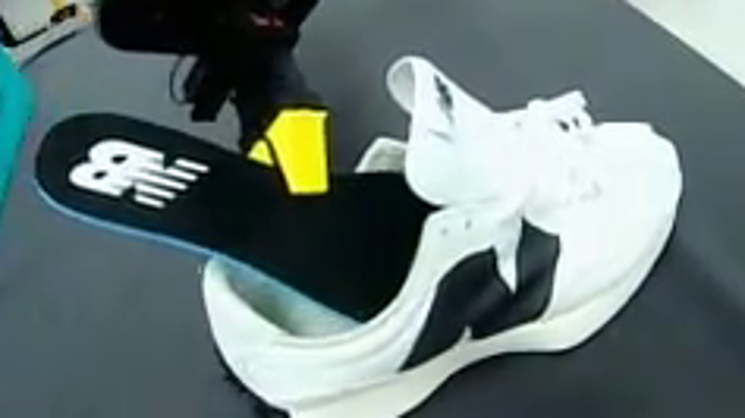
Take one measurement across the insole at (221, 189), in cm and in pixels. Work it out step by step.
Physical span ≈ 18.9 cm
Edge pixels: (54, 127), (410, 260)
Span in the image = √((410 - 54)² + (260 - 127)²) = 380 px
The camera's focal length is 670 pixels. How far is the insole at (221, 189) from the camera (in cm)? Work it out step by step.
Depth = focal length · physical span / span in the image = 670 · 18.9 / 380 = 33.3 cm
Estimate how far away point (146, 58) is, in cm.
83.2
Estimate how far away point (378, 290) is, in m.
0.311
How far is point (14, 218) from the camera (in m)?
0.635
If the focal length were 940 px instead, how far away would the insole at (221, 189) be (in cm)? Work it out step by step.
Depth = focal length · physical span / span in the image = 940 · 18.9 / 380 = 46.8 cm
